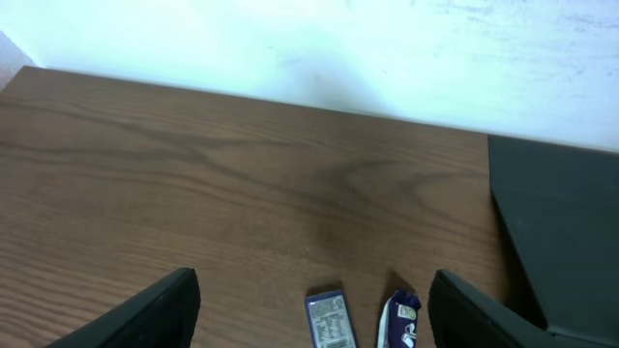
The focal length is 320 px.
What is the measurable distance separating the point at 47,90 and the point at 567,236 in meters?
0.703

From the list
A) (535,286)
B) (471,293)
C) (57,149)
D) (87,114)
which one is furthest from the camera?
(87,114)

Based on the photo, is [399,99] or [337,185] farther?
[399,99]

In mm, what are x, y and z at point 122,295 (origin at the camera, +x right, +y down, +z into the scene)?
(-202, 129, 331)

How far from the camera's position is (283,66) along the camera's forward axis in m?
0.436

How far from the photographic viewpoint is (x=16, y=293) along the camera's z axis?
33.4 cm

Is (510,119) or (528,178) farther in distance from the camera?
(510,119)

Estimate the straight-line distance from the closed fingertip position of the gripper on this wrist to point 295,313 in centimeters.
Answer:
25.0

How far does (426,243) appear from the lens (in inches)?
13.80

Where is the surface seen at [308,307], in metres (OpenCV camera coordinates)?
(-0.004, 0.128, 0.301)

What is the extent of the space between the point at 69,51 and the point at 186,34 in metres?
0.233

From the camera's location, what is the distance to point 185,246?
354 mm

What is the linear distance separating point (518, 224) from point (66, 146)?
0.565 metres

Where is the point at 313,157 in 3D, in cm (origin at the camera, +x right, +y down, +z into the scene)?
(0.2, -2.3, 40.5)

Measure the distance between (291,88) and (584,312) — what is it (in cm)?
40.8

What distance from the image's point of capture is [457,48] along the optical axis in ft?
1.177

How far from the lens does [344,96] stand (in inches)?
18.05

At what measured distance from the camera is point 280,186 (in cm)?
38.7

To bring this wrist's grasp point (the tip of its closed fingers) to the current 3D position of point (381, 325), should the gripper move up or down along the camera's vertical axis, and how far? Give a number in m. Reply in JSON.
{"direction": "down", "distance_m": 0.114}

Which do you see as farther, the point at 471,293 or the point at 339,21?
the point at 339,21

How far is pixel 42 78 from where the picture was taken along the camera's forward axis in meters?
0.479

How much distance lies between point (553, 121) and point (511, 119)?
5.1cm

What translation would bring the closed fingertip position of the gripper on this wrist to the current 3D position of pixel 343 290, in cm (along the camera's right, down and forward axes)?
(3.4, 8.8, 23.4)

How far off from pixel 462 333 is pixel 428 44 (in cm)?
35.8

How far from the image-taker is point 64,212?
1.234ft

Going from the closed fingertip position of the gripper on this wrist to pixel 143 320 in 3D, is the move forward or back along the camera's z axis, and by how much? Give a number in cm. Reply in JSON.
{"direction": "back", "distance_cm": 2.8}

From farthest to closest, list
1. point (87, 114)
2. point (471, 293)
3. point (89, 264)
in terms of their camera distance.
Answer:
point (87, 114) → point (89, 264) → point (471, 293)
